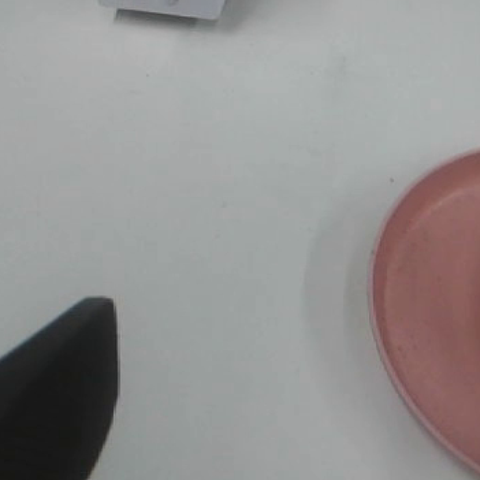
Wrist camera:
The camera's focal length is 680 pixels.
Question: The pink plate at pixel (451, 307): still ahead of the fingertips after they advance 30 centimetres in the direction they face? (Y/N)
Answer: N

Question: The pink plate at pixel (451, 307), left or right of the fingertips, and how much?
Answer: Centering the tool tip on the pink plate at pixel (451, 307) calls for a sideways translation of 7.5 centimetres to the right.

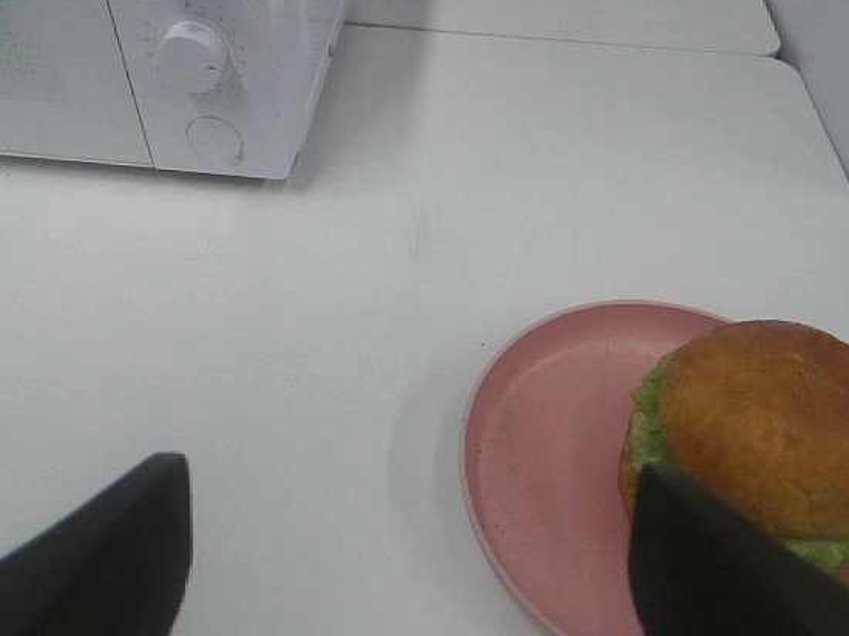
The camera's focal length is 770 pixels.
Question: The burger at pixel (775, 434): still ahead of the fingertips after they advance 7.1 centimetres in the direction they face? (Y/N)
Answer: Y

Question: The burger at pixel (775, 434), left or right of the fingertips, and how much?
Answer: Centering the tool tip on the burger at pixel (775, 434) calls for a sideways translation of 14.0 centimetres to the right.

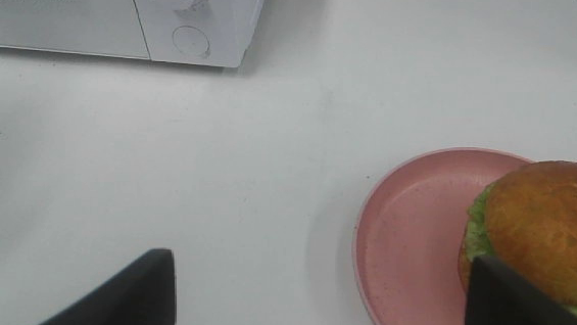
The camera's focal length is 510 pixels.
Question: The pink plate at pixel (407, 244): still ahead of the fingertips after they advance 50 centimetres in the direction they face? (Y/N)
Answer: N

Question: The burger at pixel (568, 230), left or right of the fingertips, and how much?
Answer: Centering the tool tip on the burger at pixel (568, 230) calls for a sideways translation of 14.3 centimetres to the right.

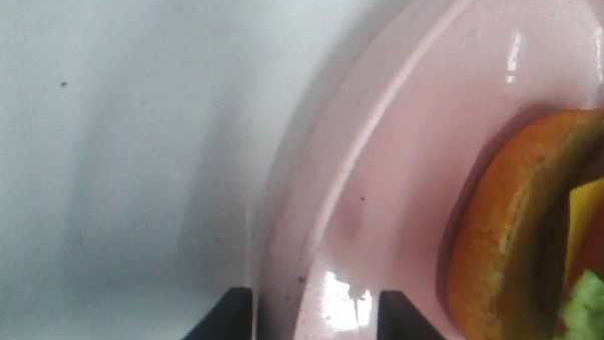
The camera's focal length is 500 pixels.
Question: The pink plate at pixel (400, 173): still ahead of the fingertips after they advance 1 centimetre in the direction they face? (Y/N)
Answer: Y

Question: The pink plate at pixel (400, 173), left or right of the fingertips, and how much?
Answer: Centering the tool tip on the pink plate at pixel (400, 173) calls for a sideways translation of 2.3 centimetres to the right.

